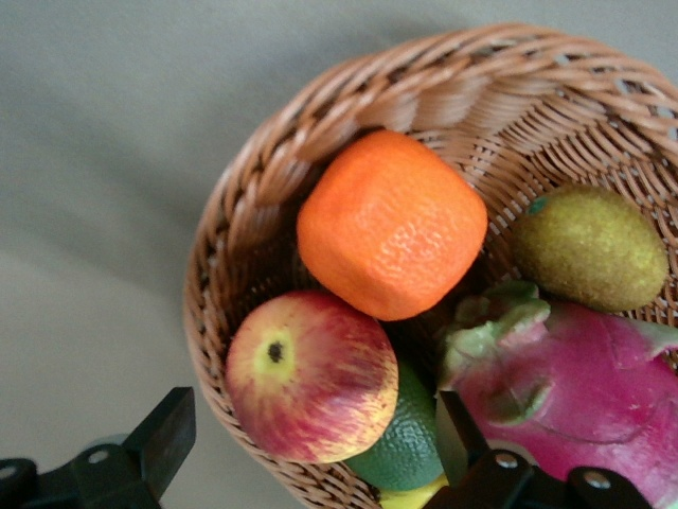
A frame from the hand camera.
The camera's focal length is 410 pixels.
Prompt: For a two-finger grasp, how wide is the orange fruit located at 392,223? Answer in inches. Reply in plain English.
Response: Around 2.6 inches, I'd say.

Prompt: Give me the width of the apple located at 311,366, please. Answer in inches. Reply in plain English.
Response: That'd be about 2.8 inches.

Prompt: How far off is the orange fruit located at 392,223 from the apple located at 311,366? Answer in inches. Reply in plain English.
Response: They're about 2.3 inches apart.

